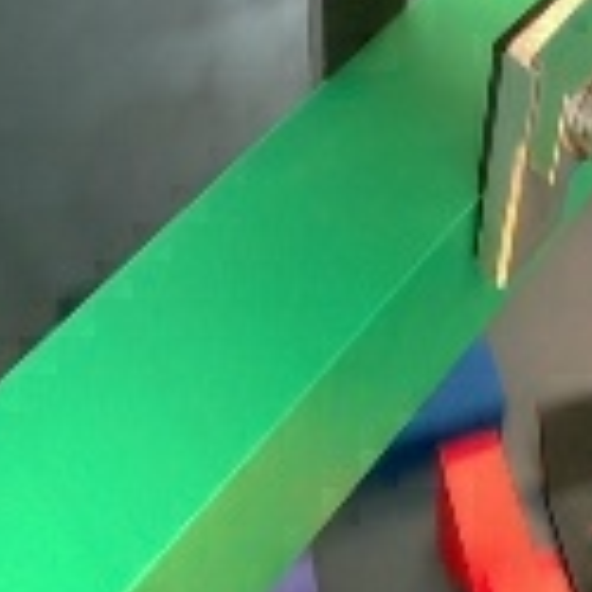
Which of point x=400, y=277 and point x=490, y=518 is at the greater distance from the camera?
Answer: Point x=490, y=518
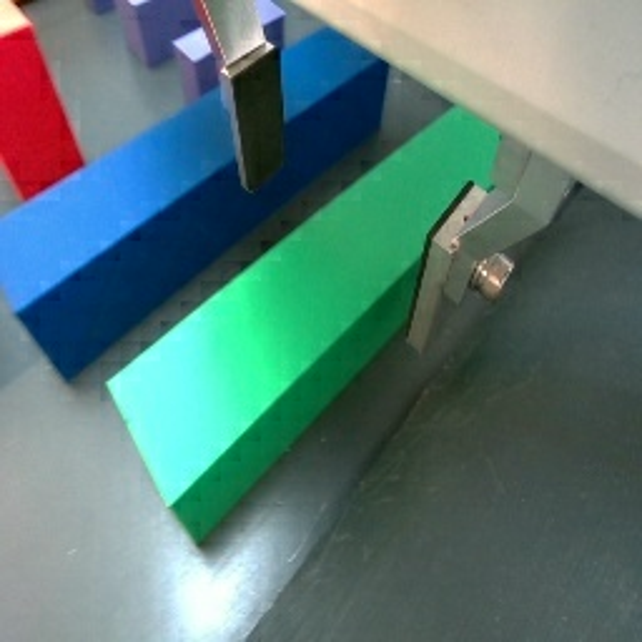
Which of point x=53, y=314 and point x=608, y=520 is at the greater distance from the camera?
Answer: Point x=53, y=314
